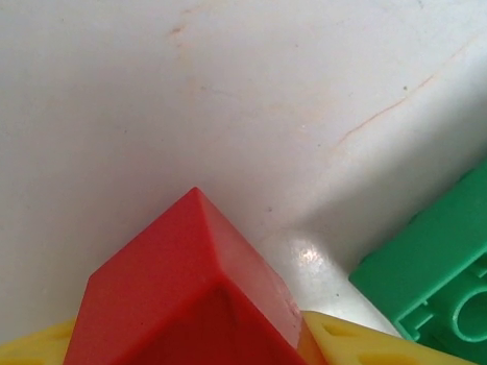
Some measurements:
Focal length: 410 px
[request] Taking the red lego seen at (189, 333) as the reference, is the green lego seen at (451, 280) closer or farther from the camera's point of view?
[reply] farther
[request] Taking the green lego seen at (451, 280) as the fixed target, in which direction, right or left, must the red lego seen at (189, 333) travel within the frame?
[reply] right
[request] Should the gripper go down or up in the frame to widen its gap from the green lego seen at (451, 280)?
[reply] down
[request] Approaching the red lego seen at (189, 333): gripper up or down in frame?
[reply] up
